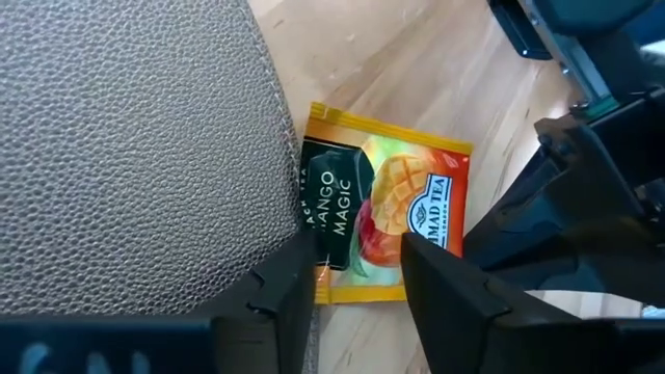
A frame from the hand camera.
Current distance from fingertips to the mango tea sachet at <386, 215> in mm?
15 mm, roughly.

